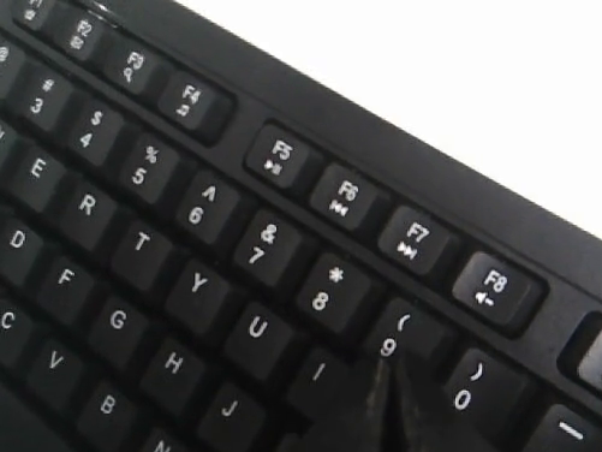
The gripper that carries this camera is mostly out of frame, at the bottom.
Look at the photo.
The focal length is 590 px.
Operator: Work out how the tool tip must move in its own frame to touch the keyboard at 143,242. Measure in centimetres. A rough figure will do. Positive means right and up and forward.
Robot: (-6, 3, 4)
